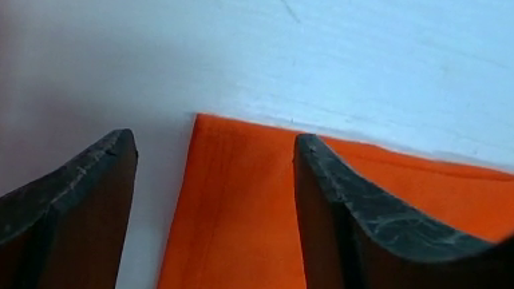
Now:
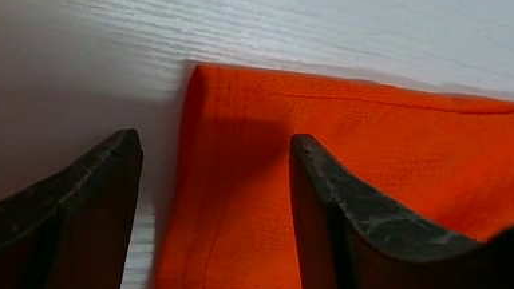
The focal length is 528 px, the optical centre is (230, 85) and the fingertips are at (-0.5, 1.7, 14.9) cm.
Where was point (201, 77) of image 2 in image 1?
[199, 124]
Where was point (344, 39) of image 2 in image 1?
[332, 104]
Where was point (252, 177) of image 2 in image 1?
[241, 214]
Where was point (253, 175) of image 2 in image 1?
[242, 213]
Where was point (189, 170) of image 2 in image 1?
[185, 201]
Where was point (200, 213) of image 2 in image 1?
[195, 237]
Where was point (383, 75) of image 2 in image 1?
[372, 138]
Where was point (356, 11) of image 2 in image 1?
[344, 81]
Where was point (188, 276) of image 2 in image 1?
out of view
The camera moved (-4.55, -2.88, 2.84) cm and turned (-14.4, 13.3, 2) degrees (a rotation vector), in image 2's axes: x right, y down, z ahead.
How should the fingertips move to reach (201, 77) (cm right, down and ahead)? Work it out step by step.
Match in image 1: (199, 124)
Lens distortion: small
With the camera's turn undone = (199, 124) rotated by (14.4, -13.3, -2) degrees = (69, -8)
Shift in x = 69 - 201 = -132 px
Pixels from centre = 69 - 230 = -161 px
Depth = (focal length * move right - pixels from centre * move ahead) / shift = (528 * (-4.55) - (-161) * 2.84) / (-132) = (-2402.4 - (-457.24)) / (-132) = -1945.16 / (-132) = 14.7 cm
Right of the camera = (x - centre x) * depth / focal length = (201 - 230) * 14.7 / 528 = -0.8 cm
Down from the camera = (y - centre y) * depth / focal length = (77 - 85) * 14.7 / 528 = -0.2 cm
From the fingertips = (right, down, depth) - fingertips = (-0.8, -0.2, 14.7) - (-0.5, 1.7, 14.9) = (-0.3, -1.9, -0.2) cm
Is that point where the fingertips would close? maybe
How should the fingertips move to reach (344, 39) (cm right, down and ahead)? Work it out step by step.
Match in image 1: (332, 104)
Lens distortion: small
With the camera's turn undone = (332, 104) rotated by (14.4, -13.3, -2) degrees = (207, -32)
Shift in x = 207 - 344 = -137 px
Pixels from centre = 207 - 230 = -23 px
Depth = (focal length * move right - pixels from centre * move ahead) / shift = (528 * (-4.55) - (-23) * 2.84) / (-137) = (-2402.4 - (-65.32)) / (-137) = -2337.08 / (-137) = 17.1 cm
Right of the camera = (x - centre x) * depth / focal length = (344 - 230) * 17.1 / 528 = 3.7 cm
Down from the camera = (y - centre y) * depth / focal length = (39 - 85) * 17.1 / 528 = -1.5 cm
From the fingertips = (right, down, depth) - fingertips = (3.7, -1.5, 17.1) - (-0.5, 1.7, 14.9) = (4.2, -3.2, 2.2) cm
Is that point where the fingertips would close? no
